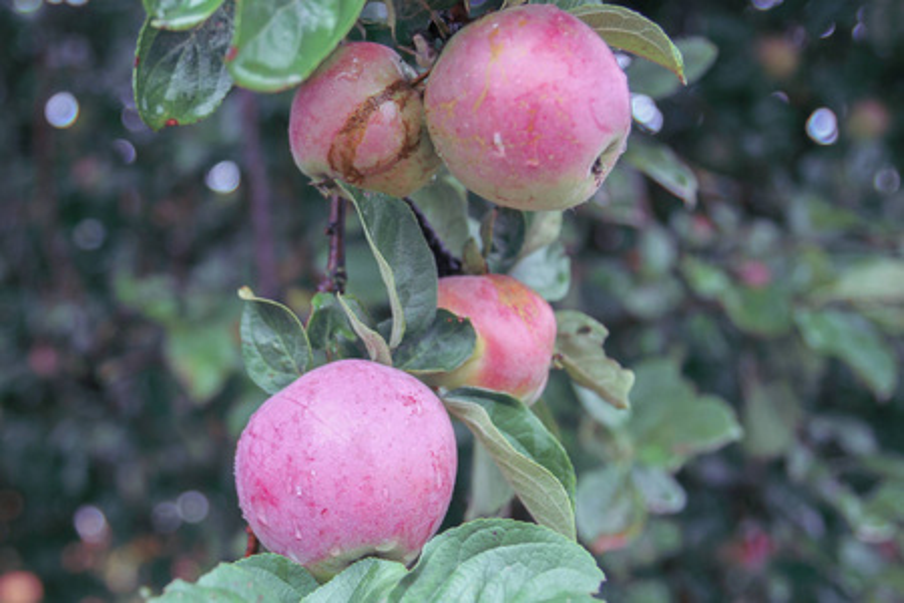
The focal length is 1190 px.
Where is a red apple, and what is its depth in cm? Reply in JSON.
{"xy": [346, 467], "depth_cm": 35.8}
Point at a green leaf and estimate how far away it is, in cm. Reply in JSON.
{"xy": [398, 260], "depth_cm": 40.6}
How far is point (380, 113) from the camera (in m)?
0.39
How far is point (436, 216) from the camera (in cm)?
47.5
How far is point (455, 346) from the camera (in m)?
0.41
